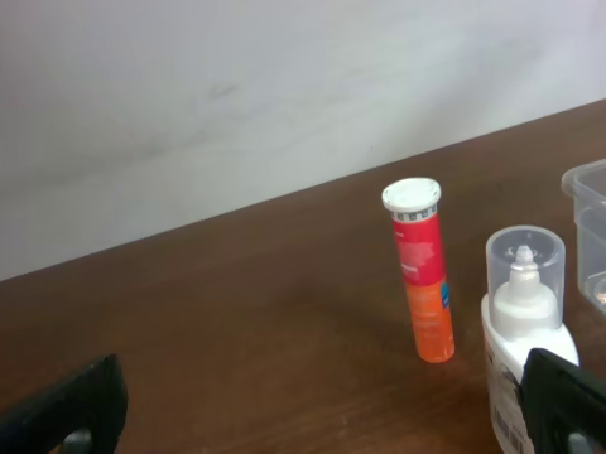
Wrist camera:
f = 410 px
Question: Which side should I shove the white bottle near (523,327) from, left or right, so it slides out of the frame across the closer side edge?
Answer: Left.

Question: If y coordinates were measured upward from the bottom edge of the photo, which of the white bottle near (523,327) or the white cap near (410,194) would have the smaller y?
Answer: The white bottle.

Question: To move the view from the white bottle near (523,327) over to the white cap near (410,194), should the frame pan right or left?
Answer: Left.

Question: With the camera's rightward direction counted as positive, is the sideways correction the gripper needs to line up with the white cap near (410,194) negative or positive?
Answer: Positive.

